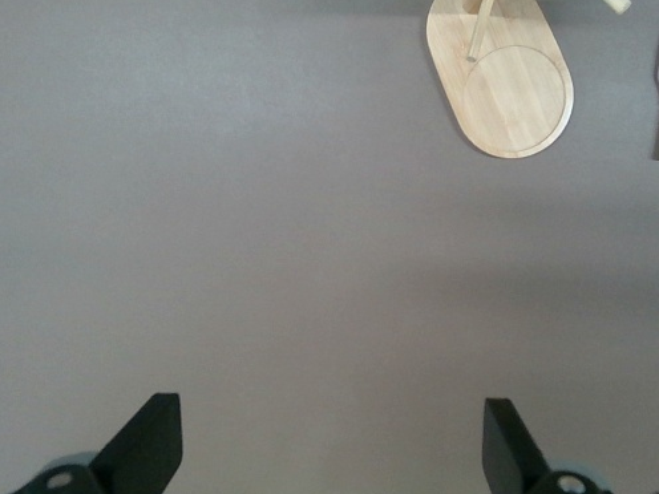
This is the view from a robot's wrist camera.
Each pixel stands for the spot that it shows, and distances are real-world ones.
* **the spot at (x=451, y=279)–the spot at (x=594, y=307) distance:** 186mm
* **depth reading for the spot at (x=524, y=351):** 652mm
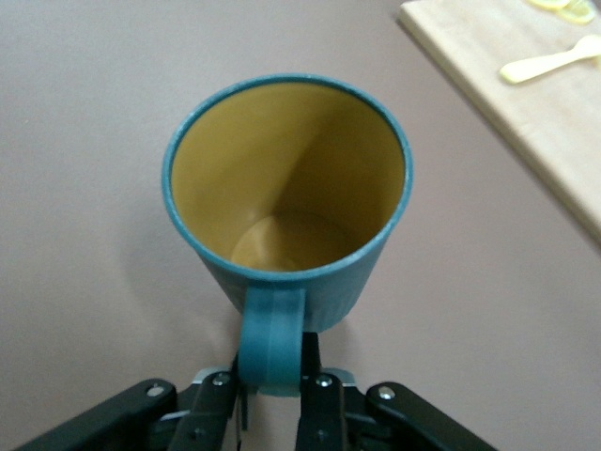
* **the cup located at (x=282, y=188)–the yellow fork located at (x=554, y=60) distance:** 349mm
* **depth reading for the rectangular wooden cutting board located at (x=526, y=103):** 338mm
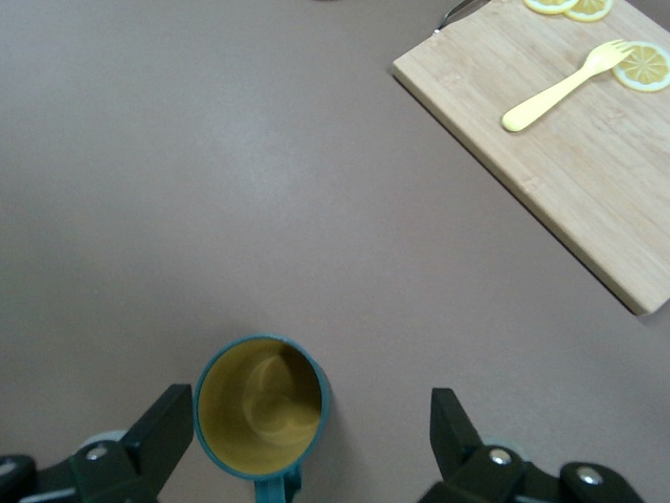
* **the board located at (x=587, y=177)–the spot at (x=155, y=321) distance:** 410mm
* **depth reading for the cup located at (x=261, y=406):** 334mm
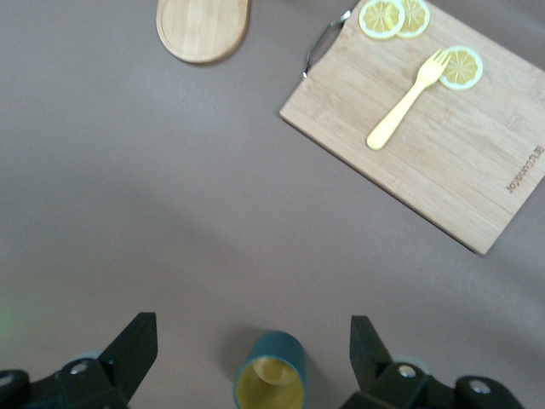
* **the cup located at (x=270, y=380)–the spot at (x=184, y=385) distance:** 125mm
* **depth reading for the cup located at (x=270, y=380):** 456mm
